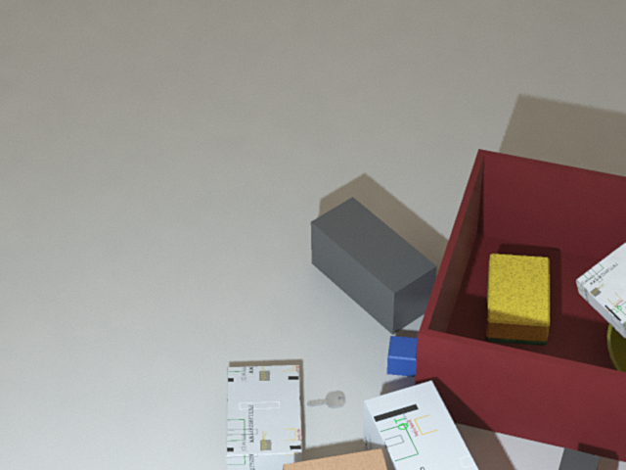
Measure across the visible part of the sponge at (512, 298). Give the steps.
True size ≈ 6.2 cm
Edge pixels: (488, 298), (549, 300)
Size in pixels = √((549 − 488)² + (300 − 298)²) = 61 px
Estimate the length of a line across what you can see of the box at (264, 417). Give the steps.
True size ≈ 7.0 cm
Edge pixels: (227, 417), (300, 417)
Size in pixels = 300 − 227 = 73 px
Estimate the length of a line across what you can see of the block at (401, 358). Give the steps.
True size ≈ 3.8 cm
Edge pixels: (400, 375), (403, 337)
Size in pixels = √((403 − 400)² + (375 − 337)²) = 38 px
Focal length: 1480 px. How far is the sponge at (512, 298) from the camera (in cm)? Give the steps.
Distance = focal length × true size ÷ size in pixels = 1480 × 6.2 ÷ 61 = 150.4 cm
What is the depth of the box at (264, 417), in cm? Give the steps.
Distance = focal length × true size ÷ size in pixels = 1480 × 7.0 ÷ 73 = 141.9 cm
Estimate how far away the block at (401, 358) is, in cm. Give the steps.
Distance = focal length × true size ÷ size in pixels = 1480 × 3.8 ÷ 38 = 148.0 cm
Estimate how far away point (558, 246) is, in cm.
158.7
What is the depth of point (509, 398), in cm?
138.6
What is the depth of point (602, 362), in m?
1.483
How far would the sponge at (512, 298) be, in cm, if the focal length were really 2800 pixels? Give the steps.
Distance = focal length × true size ÷ size in pixels = 2800 × 6.2 ÷ 61 = 284.6 cm
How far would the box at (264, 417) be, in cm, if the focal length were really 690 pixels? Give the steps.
Distance = focal length × true size ÷ size in pixels = 690 × 7.0 ÷ 73 = 66.2 cm
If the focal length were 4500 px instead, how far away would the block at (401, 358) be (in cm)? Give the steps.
Distance = focal length × true size ÷ size in pixels = 4500 × 3.8 ÷ 38 = 450.0 cm
